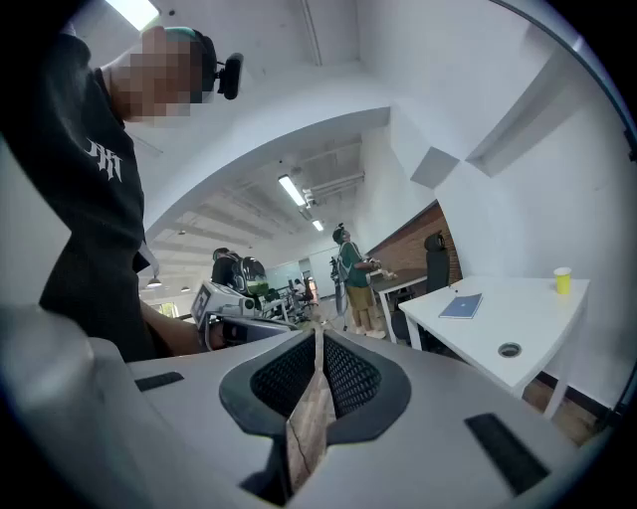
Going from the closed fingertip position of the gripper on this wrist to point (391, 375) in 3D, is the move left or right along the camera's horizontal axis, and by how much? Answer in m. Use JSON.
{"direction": "right", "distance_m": 0.040}

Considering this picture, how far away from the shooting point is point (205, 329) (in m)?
0.168

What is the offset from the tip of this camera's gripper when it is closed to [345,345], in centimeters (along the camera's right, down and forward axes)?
(2.4, 0.1, -2.4)

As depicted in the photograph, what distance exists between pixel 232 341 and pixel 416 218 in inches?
83.01

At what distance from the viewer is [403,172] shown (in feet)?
4.751

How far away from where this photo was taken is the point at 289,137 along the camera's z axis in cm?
100.2

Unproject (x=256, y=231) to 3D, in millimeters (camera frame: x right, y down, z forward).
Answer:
(-2199, -894, 5039)

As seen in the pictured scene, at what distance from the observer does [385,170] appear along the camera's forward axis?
73.61 inches

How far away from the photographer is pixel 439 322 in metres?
0.485

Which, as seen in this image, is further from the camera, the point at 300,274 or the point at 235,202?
the point at 300,274

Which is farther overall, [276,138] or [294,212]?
[294,212]

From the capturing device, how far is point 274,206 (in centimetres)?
412.9

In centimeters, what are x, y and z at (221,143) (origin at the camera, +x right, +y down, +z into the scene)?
(-90.6, -105.6, 105.8)

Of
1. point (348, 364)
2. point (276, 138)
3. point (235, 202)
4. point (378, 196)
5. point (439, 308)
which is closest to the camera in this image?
point (348, 364)

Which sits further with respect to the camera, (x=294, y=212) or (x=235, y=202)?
(x=294, y=212)

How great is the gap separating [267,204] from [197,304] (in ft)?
13.860

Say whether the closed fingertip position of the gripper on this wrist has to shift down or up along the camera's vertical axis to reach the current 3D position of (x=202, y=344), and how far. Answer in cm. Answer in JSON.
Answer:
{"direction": "down", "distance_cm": 7.6}

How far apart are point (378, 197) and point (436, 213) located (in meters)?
1.387

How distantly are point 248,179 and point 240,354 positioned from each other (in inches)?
139.75

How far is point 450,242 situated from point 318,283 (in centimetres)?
416.6

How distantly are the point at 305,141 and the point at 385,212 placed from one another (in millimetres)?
1906

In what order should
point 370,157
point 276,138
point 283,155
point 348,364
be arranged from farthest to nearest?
point 370,157, point 283,155, point 276,138, point 348,364

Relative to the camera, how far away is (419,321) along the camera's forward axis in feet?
1.928

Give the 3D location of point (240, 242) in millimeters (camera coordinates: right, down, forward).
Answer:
(-2921, -534, 5223)

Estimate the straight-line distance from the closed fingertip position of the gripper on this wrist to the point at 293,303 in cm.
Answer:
479.2

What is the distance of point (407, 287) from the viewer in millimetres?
2493

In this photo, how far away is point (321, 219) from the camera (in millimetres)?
5231
